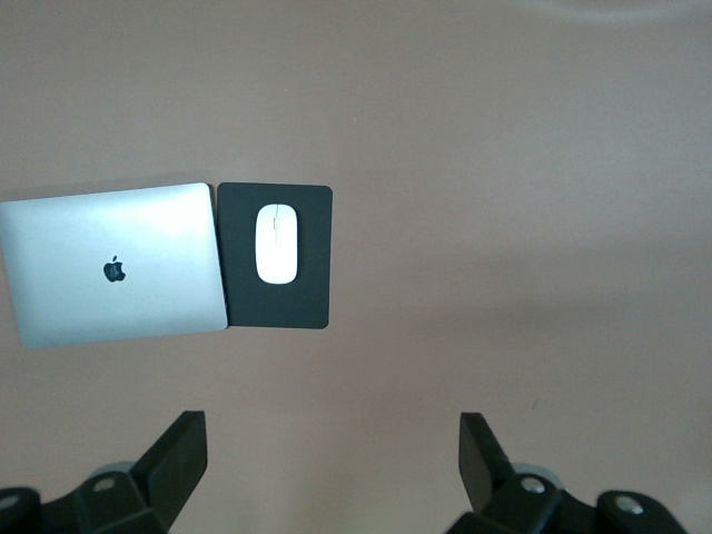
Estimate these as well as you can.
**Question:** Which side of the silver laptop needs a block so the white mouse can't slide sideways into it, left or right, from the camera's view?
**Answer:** right

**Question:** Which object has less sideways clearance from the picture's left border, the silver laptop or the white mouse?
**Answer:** the silver laptop

